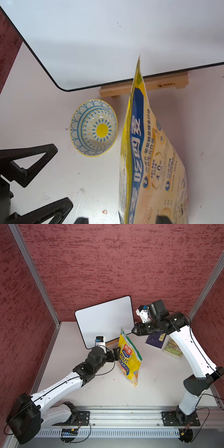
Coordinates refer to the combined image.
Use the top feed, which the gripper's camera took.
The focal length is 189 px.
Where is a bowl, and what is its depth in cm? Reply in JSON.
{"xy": [94, 127], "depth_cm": 47.1}
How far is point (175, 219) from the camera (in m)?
0.272
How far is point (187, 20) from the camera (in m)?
0.303
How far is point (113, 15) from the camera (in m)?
0.313
